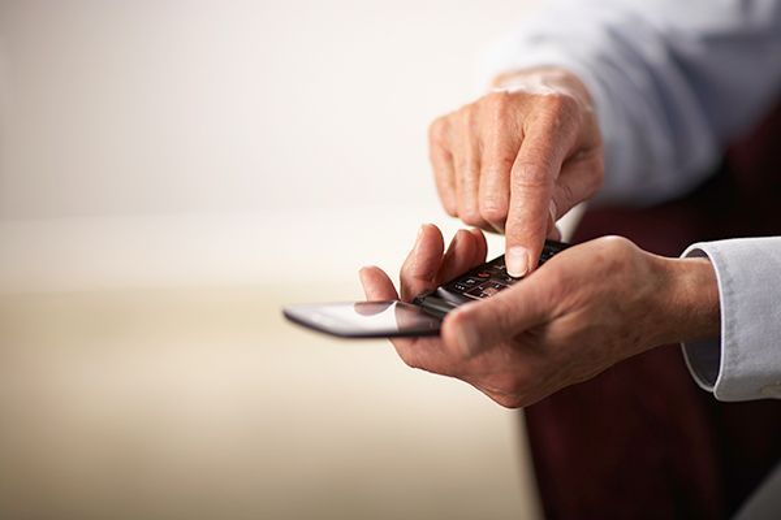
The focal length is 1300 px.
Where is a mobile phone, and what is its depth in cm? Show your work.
Position in the image: (413, 311)
Opposite edges: (288, 319), (566, 246)
Apparent size = sqrt((566 - 288)^2 + (319 - 246)^2) = 287 px
Real size ≈ 15.5 cm
Depth = focal length * real size / apparent size = 1300 * 15.5 / 287 = 70.2 cm
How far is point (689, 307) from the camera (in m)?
0.736
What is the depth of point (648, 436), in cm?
97.7
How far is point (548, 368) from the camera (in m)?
0.719
